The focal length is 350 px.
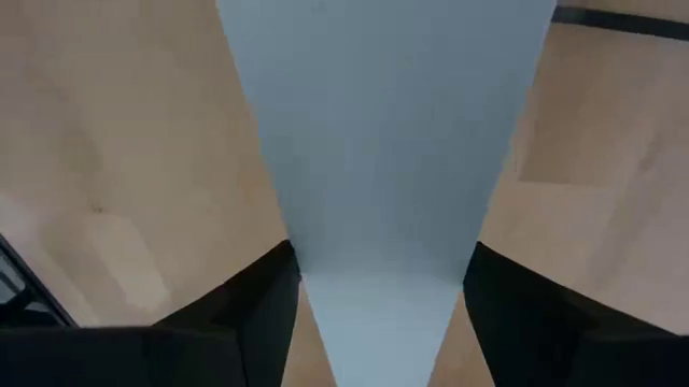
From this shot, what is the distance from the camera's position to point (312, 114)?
6.4 centimetres

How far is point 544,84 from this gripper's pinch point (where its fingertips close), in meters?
0.091

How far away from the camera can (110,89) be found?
0.558 ft

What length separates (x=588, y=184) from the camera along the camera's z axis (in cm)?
15.2

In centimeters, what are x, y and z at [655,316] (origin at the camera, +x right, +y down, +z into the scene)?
(17.0, 6.7, 19.0)

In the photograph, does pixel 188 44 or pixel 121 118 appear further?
pixel 121 118

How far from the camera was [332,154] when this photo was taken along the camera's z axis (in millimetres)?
69

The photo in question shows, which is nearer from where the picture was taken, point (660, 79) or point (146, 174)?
point (660, 79)

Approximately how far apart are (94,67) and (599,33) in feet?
0.694

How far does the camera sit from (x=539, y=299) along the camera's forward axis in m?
0.068

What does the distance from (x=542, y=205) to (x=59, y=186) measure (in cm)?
27.9

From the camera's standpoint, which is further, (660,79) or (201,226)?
(201,226)

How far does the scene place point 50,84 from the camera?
0.175m

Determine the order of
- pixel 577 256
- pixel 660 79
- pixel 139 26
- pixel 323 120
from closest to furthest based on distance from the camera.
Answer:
pixel 323 120
pixel 660 79
pixel 139 26
pixel 577 256

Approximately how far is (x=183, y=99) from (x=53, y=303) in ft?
0.916

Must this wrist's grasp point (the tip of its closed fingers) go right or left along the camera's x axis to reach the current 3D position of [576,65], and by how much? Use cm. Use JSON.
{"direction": "right", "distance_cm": 7.3}

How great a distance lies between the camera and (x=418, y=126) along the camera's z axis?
0.063 metres

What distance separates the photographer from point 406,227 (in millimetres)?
81

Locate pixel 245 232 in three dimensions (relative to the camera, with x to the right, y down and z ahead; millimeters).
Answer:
(-60, 23, 211)

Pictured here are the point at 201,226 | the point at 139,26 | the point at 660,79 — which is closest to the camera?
the point at 660,79

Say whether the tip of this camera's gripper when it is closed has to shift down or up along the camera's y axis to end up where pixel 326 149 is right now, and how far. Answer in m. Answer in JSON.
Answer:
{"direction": "up", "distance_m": 0.027}

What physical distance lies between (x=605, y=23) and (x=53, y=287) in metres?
0.407

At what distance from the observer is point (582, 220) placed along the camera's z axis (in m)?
0.164

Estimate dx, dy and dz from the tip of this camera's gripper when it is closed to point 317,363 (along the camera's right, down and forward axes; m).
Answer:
(-0.035, 0.123, 0.181)

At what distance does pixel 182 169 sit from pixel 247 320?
15.2 centimetres

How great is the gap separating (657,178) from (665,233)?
0.033m

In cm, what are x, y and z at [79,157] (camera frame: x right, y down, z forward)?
(-15.5, -2.1, 20.1)
